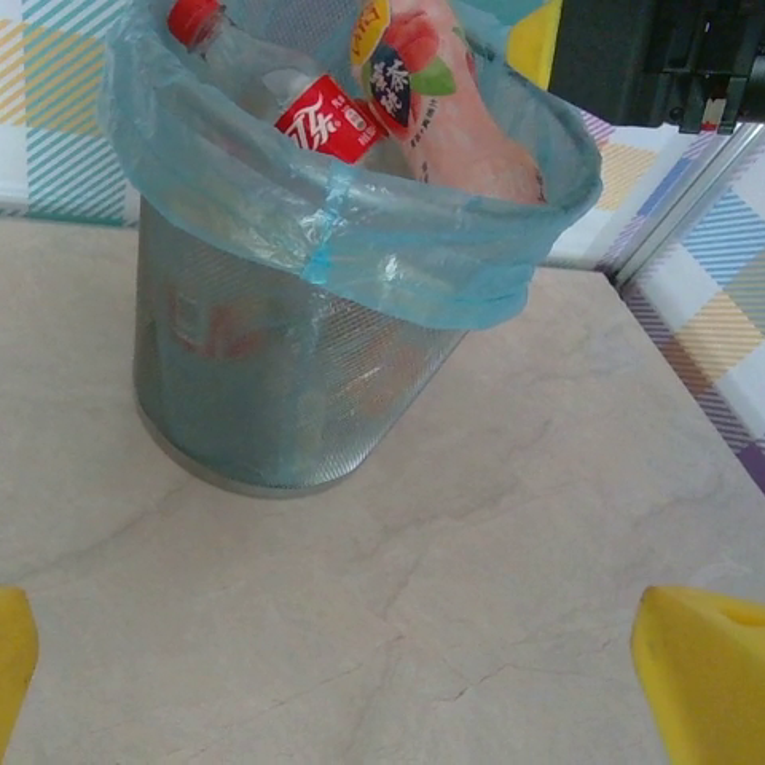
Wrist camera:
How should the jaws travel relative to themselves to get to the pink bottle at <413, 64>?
right 4.6 centimetres; up 8.1 centimetres; forward 31.2 centimetres
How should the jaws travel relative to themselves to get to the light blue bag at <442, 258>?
right 4.9 centimetres; up 0.3 centimetres; forward 19.8 centimetres
